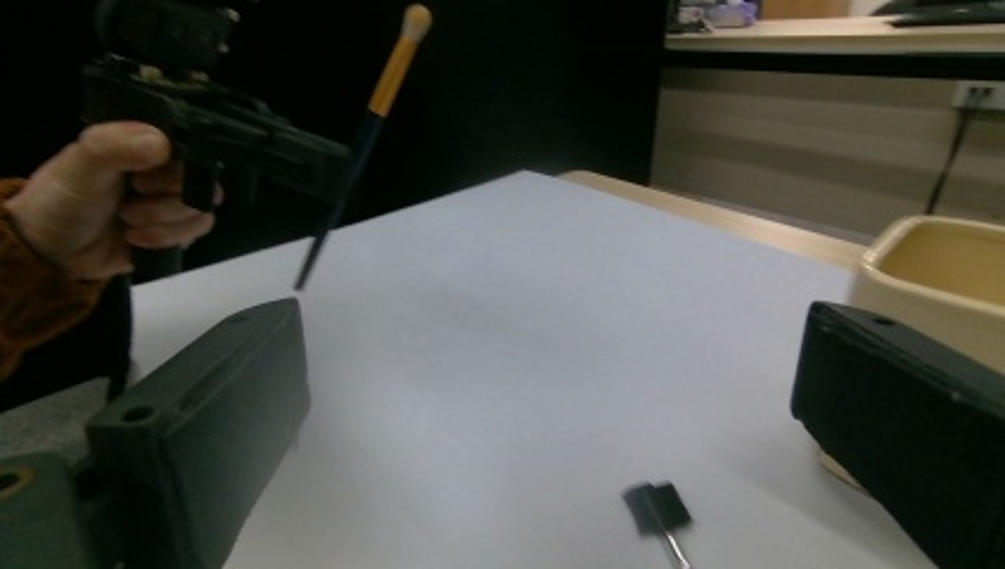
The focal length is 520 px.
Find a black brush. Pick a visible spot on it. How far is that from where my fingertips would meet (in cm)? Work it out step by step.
Where the fingertips would meet: pixel (542, 313), depth ≈ 11.2 cm
Black brush: pixel (655, 503), depth ≈ 24.0 cm
Forward = object depth − fingertip depth = 24.0 − 11.2 = 12.8 cm
Right of the fingertips ≈ 6.3 cm
Down from the fingertips ≈ 9.7 cm
Total distance = √(forward² + right² + down²) = √(12.8² + 6.3² + 9.7²) = 17.3 cm
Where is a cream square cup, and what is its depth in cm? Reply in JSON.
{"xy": [930, 273], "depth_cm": 24.3}
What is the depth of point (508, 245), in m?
0.511
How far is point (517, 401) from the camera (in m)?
0.314
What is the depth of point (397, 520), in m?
0.248
